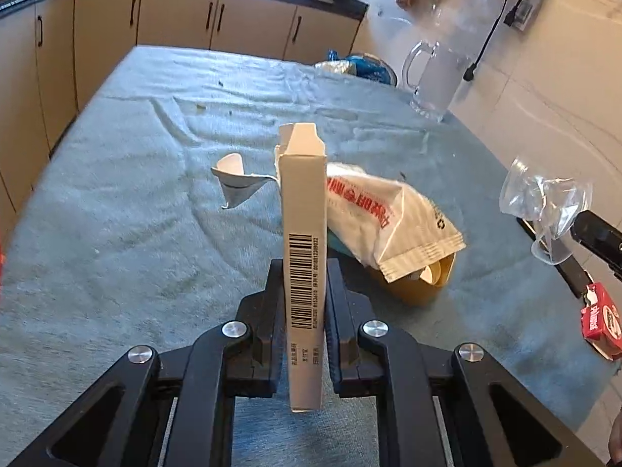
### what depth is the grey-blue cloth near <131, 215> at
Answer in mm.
about 210 millimetres

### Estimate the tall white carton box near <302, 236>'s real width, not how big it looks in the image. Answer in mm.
about 14 millimetres

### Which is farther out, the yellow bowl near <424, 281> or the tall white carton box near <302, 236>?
the yellow bowl

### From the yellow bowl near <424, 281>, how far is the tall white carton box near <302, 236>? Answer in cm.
about 15 centimetres

